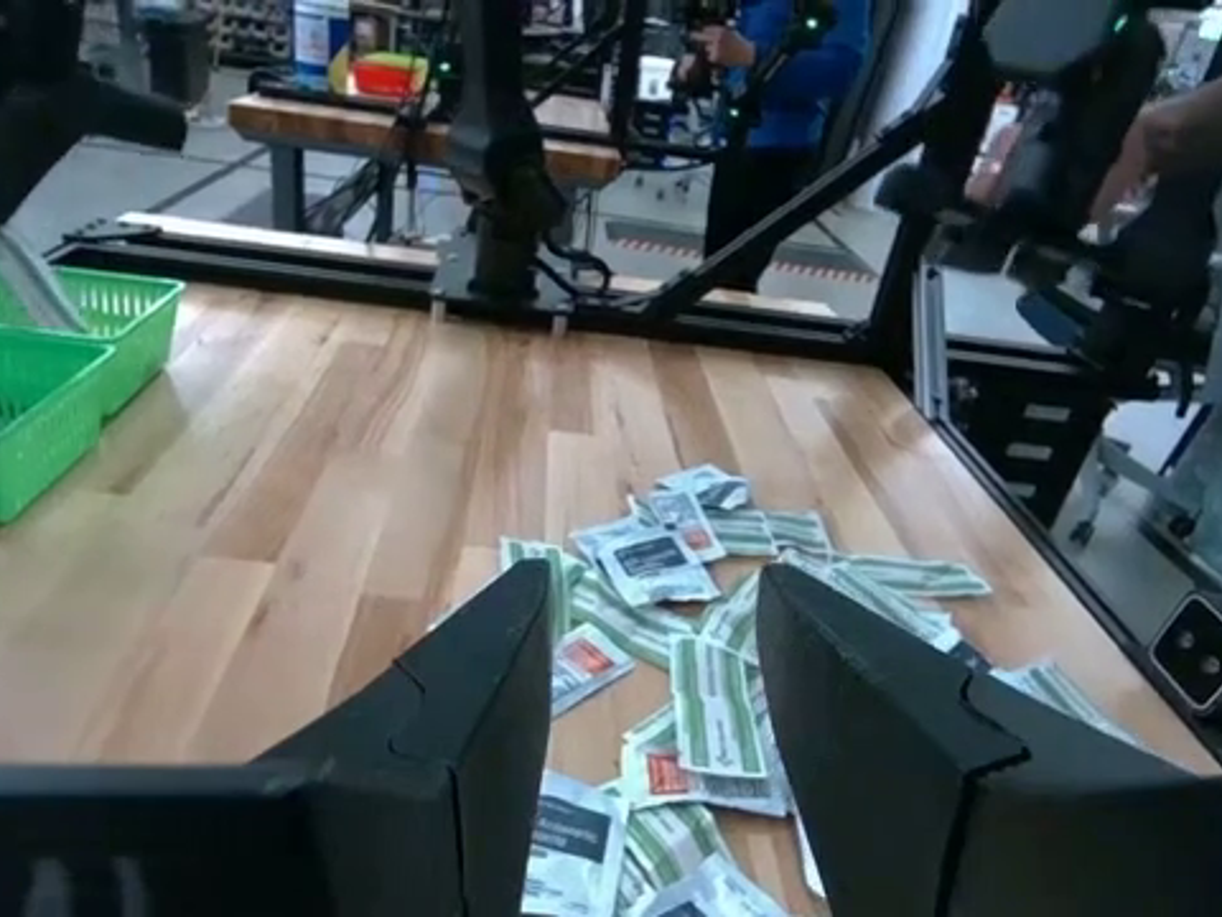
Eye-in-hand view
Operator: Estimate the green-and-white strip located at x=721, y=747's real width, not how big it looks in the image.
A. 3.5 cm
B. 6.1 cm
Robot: A
